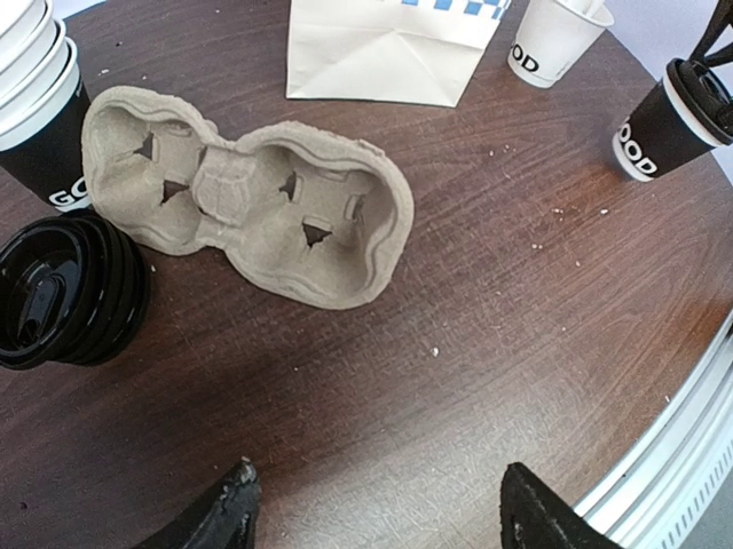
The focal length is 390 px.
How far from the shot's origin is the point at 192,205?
24.2 cm

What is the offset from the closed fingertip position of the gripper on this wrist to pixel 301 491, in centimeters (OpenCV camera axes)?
(-4.5, 6.8, 10.9)

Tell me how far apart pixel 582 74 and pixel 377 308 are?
0.420m

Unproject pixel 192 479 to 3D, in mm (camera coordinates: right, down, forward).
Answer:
(-109, 115, 192)

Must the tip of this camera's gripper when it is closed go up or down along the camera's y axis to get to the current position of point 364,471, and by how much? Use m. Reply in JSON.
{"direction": "down", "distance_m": 0.058}

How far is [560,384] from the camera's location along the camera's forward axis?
10.01 inches

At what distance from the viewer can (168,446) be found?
0.641 feet

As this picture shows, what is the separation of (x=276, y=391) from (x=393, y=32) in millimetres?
257

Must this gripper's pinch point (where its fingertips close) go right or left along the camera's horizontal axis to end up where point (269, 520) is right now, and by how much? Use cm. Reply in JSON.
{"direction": "left", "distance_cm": 6.4}

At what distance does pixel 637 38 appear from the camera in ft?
1.606

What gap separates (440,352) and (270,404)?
0.112m

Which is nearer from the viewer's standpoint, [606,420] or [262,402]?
[262,402]

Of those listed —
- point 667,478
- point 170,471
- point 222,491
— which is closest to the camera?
point 222,491

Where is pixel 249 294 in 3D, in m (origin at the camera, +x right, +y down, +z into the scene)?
(-0.081, 0.005, 0.236)

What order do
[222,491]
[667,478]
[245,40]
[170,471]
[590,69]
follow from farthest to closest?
[590,69]
[245,40]
[667,478]
[170,471]
[222,491]

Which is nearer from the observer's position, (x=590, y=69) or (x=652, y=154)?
(x=652, y=154)

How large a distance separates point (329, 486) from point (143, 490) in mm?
116

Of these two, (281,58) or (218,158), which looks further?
(281,58)

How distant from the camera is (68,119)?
0.164 m

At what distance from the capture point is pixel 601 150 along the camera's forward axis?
352 mm

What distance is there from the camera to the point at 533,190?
1.012 feet

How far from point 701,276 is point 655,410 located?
0.184 m

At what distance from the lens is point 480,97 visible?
1.104 feet

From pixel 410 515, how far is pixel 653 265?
0.316m

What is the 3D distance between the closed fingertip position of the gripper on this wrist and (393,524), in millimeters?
145

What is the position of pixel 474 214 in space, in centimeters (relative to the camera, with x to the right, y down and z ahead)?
(7.5, -5.5, 28.7)

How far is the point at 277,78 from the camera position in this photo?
0.300 meters
